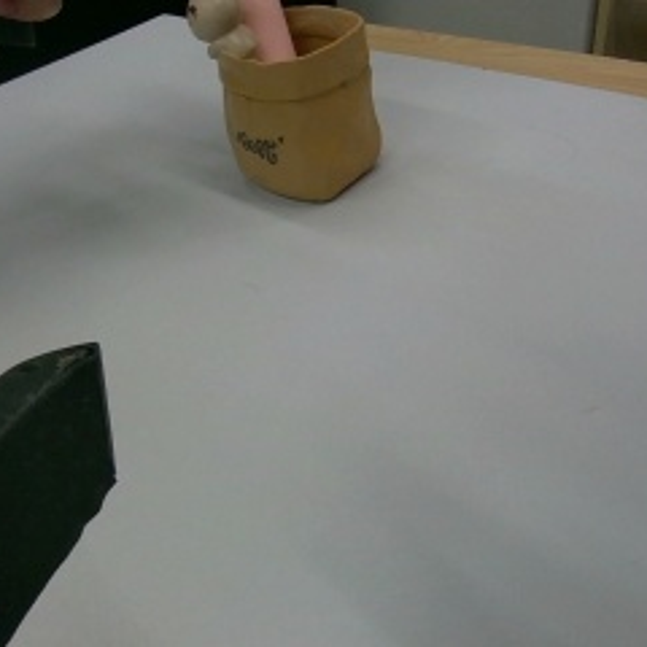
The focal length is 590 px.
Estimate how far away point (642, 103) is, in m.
0.336
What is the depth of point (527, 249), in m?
0.258
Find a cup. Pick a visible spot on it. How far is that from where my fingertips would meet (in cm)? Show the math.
Where the fingertips would meet: pixel (387, 357), depth ≈ 11.2 cm
Cup: pixel (303, 109), depth ≈ 27.5 cm
Forward = object depth - fingertip depth = 27.5 - 11.2 = 16.3 cm
Right of the fingertips ≈ -2.7 cm
Down from the fingertips ≈ -10.7 cm
Straight-line distance = √(forward² + right² + down²) = √(16.3² + (-2.7)² + (-10.7)²) = 19.7 cm
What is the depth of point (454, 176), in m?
0.311
